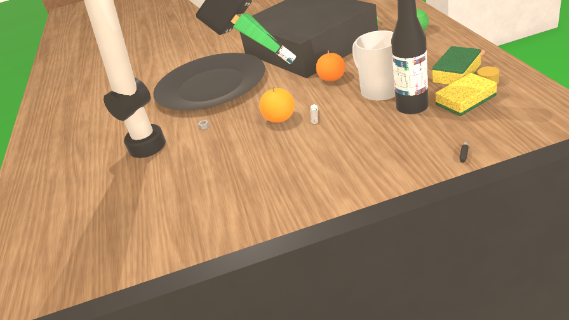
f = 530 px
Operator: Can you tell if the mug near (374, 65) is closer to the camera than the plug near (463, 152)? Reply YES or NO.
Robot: NO
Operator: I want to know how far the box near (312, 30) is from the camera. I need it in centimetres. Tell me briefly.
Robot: The box near (312, 30) is at a depth of 117 cm.
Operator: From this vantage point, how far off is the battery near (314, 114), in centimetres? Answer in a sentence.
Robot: The camera is separated from the battery near (314, 114) by 102 cm.
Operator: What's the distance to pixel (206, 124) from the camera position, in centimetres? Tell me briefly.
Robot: By my estimate, pixel (206, 124) is 108 cm from the camera.
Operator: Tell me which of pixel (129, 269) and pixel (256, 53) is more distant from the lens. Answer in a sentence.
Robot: Of pixel (129, 269) and pixel (256, 53), the camera is farther from pixel (256, 53).
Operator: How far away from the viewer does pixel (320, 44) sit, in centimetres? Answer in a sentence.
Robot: The estimated depth of pixel (320, 44) from the camera is 116 cm.
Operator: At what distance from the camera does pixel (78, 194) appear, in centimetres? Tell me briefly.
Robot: Pixel (78, 194) lies at roughly 98 cm from the camera.
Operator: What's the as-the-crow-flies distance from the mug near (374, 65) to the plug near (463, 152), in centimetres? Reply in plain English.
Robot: Straight-line distance, the mug near (374, 65) to the plug near (463, 152): 25 cm.
